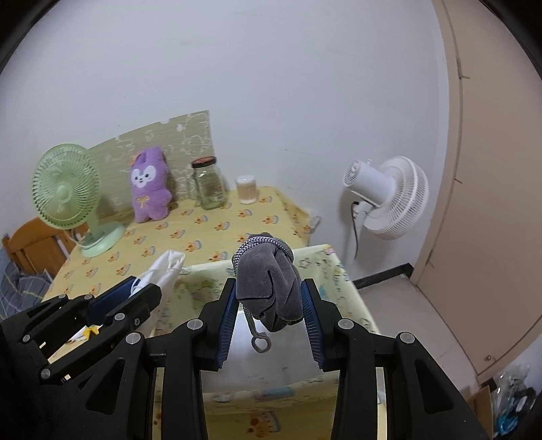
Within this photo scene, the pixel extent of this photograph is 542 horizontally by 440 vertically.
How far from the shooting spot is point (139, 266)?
390mm

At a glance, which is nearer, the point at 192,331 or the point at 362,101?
the point at 192,331

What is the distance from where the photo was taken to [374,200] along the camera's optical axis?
1.931ft

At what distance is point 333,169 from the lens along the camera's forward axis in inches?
27.81

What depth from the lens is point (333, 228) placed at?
848 millimetres

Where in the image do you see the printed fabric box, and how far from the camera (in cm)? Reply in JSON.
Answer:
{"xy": [335, 270], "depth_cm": 21.6}

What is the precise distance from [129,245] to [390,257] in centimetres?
122.7

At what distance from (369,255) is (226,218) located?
80.5 centimetres

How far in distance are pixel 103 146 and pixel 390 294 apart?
1.591m

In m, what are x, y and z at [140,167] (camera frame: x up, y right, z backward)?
(0.193, -0.387, -0.519)

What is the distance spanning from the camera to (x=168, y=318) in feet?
0.650

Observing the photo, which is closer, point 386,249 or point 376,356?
point 376,356

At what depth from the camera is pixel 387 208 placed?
0.569 metres

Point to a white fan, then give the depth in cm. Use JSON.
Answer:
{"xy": [385, 199], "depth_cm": 57.1}

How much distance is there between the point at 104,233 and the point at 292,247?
551 millimetres

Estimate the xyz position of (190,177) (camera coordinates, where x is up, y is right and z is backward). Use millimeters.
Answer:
(178, -256, -632)

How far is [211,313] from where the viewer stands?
8.5 cm

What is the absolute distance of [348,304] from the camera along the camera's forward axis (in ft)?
0.601

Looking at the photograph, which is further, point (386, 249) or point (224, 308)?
point (386, 249)
